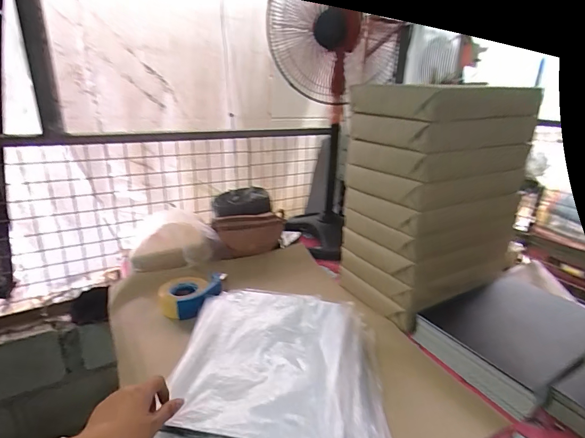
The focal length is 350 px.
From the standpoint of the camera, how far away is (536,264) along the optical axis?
5.311ft

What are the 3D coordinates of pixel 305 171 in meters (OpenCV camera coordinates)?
(0.055, -0.204, 1.494)

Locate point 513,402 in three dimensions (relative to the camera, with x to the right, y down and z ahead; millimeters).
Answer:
(398, 329, 620)

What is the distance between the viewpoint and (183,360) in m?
0.622

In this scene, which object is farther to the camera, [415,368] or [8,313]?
[8,313]

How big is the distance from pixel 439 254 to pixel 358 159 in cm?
31.5

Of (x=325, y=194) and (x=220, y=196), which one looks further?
(x=325, y=194)

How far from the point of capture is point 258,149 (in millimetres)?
1355

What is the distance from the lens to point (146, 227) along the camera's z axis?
3.945 feet

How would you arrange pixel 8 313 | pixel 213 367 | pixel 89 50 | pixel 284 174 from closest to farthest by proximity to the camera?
pixel 213 367 < pixel 8 313 < pixel 284 174 < pixel 89 50

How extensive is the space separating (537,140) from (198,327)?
1.657 metres

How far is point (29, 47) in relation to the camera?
0.848 m

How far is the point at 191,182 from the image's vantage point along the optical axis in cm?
126.1

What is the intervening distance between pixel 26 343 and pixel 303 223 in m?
0.985

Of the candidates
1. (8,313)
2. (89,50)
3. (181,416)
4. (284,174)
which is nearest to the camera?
(181,416)

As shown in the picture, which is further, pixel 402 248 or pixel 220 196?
pixel 220 196

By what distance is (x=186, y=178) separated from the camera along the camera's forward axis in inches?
49.10

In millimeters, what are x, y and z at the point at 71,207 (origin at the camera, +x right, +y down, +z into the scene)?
(-688, -37, 1075)

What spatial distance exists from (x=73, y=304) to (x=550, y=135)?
6.647ft

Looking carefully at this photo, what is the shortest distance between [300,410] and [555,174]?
1.720 m

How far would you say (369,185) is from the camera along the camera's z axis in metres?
0.854

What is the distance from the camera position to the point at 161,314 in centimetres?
84.6

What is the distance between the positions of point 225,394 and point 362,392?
0.231 meters
